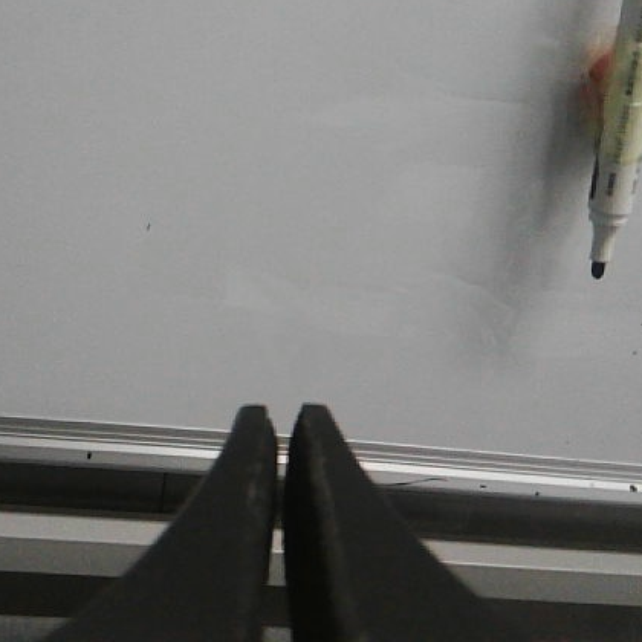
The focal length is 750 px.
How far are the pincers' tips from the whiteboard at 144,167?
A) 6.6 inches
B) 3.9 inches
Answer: A)
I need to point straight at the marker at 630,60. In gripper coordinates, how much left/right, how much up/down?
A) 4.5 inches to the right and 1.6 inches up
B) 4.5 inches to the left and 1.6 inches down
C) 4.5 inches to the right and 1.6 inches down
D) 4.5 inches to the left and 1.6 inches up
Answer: A)
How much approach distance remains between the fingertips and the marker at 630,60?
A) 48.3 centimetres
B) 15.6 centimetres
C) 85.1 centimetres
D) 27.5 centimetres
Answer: B)
